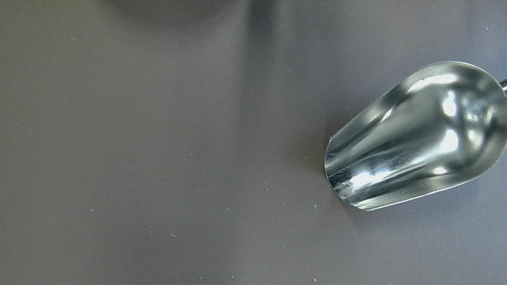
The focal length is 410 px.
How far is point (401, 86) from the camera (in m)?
0.327
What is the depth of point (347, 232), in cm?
35.0
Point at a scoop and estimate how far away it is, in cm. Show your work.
Location: (429, 136)
Edges: (417, 71), (471, 179)
Span in pixels = sqrt((471 - 417)^2 + (179 - 71)^2) = 121 px
Physical span ≈ 9.6 cm
Distance = focal length * physical span / span in pixels = 410 * 9.6 / 121 = 32.5 cm
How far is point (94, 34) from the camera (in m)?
0.356
